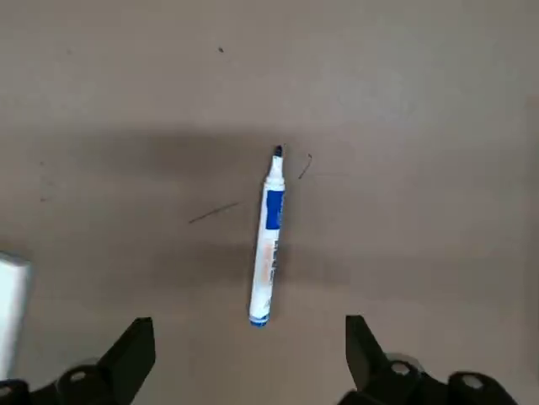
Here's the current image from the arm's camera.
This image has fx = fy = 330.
Longest side of the marker near (274, 185) — how long? (in cm) -> 13.6 centimetres
How wide is the marker near (274, 185), so I know how far to open the claw? (in cm) -> 1.5 centimetres
How far off is the marker near (274, 185) from whoever took this picture? (in cm) -> 22.6 centimetres
